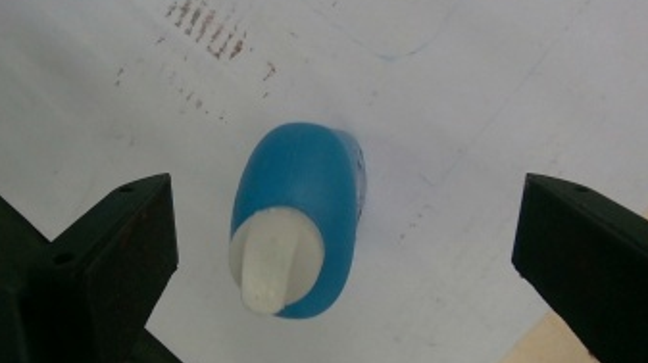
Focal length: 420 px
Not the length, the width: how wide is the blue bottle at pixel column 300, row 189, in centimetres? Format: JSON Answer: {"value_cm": 5.0}
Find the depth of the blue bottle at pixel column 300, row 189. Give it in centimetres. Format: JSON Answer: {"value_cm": 15.9}
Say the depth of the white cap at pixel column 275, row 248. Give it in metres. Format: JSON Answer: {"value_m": 0.143}
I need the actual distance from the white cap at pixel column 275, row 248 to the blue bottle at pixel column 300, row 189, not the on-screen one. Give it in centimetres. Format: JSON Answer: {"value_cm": 2.7}
